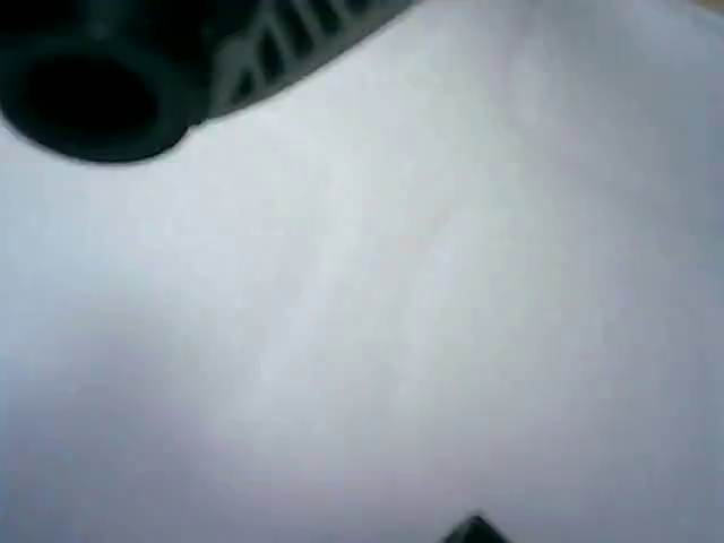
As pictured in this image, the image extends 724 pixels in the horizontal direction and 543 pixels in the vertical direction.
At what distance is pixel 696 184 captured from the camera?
0.548 ft

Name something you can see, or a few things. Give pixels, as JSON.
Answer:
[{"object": "black sleeve", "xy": [96, 95]}]

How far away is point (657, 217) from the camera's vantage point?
0.173m

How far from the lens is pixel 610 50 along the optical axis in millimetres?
149

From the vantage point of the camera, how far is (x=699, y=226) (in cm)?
17.4

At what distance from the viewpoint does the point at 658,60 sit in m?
0.149

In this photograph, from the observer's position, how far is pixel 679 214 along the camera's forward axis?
17.2 cm

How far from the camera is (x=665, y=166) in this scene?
0.540ft
